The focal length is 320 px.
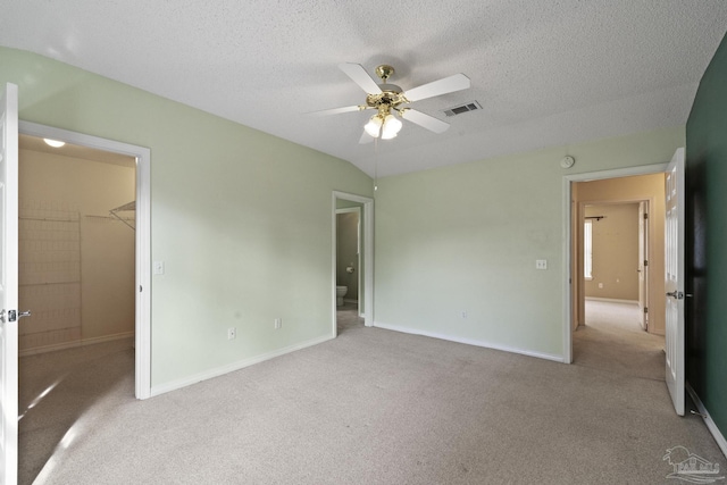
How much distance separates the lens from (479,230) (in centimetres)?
420

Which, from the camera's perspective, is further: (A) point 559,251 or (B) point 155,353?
(A) point 559,251

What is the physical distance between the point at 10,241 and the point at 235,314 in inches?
77.5

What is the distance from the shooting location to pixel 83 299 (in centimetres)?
420

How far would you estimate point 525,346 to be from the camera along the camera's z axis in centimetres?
382

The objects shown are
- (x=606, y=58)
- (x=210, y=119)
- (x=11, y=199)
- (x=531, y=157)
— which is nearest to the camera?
(x=11, y=199)

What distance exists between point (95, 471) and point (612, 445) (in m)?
3.11

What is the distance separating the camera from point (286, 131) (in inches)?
141

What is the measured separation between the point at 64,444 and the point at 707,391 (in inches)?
173

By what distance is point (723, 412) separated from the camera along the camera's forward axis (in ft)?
6.50

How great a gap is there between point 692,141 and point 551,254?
1.53 m

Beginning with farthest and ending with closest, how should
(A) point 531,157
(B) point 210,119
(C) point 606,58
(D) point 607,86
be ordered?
(A) point 531,157, (B) point 210,119, (D) point 607,86, (C) point 606,58

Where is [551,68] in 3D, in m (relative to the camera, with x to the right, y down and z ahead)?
(1.36, -1.26, 2.32)

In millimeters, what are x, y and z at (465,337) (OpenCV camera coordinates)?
(1364, 1280, 4293)

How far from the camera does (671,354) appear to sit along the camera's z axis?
262 centimetres

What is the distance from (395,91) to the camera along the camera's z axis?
2.13m

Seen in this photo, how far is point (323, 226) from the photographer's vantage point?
14.2 feet

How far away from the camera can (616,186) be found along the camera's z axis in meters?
5.23

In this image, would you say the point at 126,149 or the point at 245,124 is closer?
the point at 126,149

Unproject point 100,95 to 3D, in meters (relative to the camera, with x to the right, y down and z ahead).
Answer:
(-2.04, -1.14, 2.48)

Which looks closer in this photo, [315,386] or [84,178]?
[315,386]

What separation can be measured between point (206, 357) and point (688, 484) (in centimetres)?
354

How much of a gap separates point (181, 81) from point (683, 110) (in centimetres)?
427
